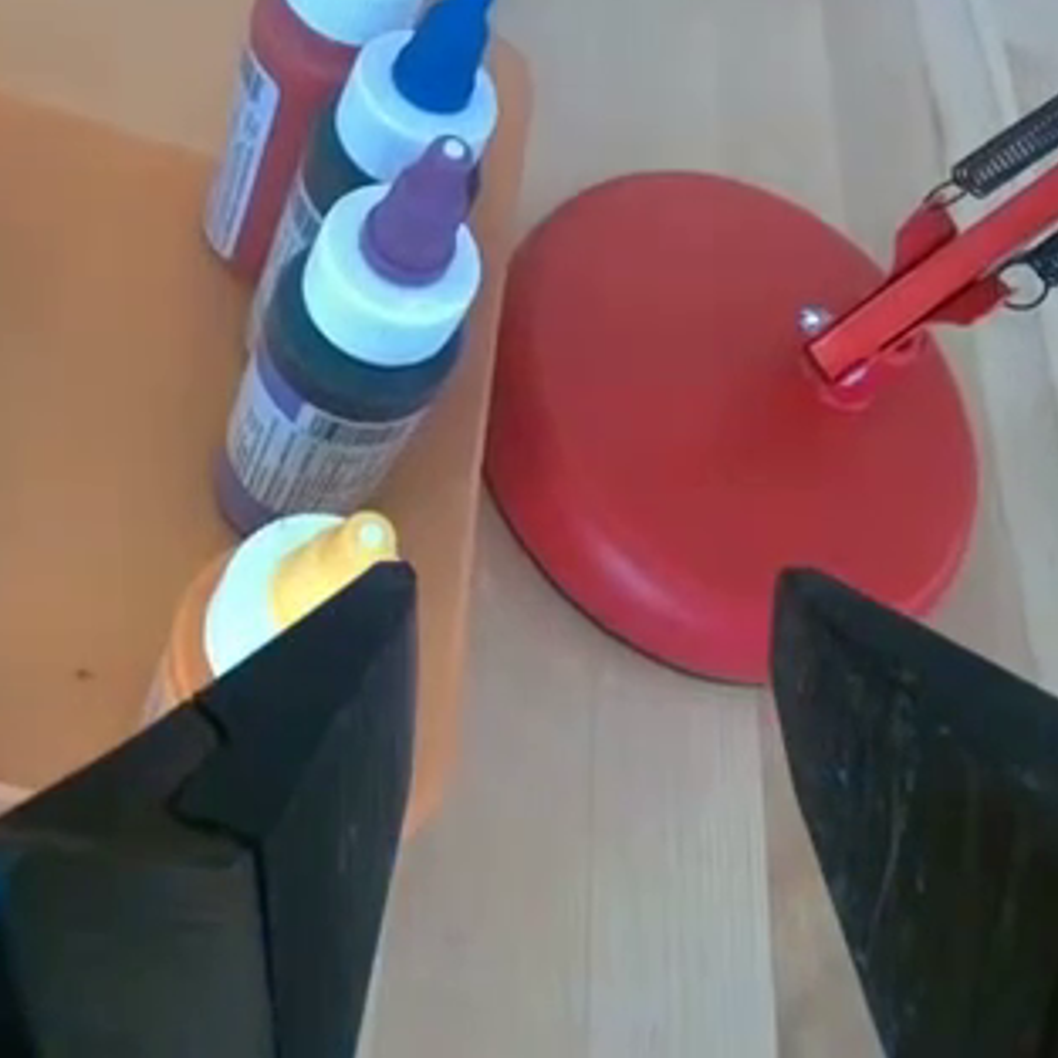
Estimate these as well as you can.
<question>Filling the blank in 'the purple-capped bottle located at <366, 316> is to the ___ of the red desk lamp located at <735, 447>', which word makes it true, right or left?</question>
<answer>left</answer>
<question>If a cloth is pulled across the picture starting from the right edge, which gets covered first: the red desk lamp located at <735, 447> or the purple-capped bottle located at <366, 316>?</question>
<answer>the red desk lamp</answer>
